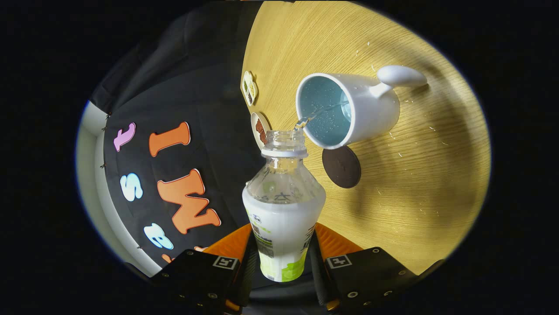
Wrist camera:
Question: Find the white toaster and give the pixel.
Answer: White toaster not visible

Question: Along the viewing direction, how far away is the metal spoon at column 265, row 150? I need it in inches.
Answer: No metal spoon in view

Question: Which is the closer of the two, the surface at column 181, row 169 or the surface at column 325, row 69?
Answer: surface at column 325, row 69

Question: Find a coaster. Give the pixel, then the depth in inches.
Answer: column 341, row 166, 10.4 inches

